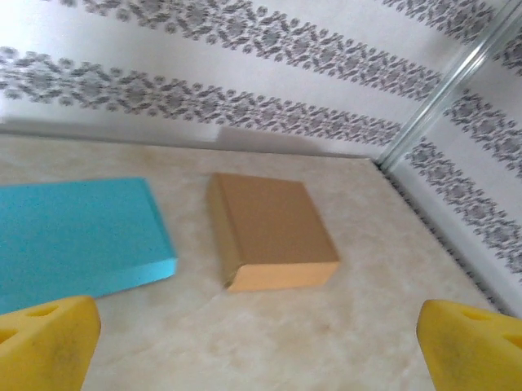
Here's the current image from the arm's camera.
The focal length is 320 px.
Query: Left or right: which way does the cardboard box at <274, 242> travel to reach the blue box at <91, 238> in this shot?
A: left
B: right
Result: A
Query: From this view, does the cardboard box at <274, 242> appear wider than 10 cm?
A: No
B: Yes
Result: B
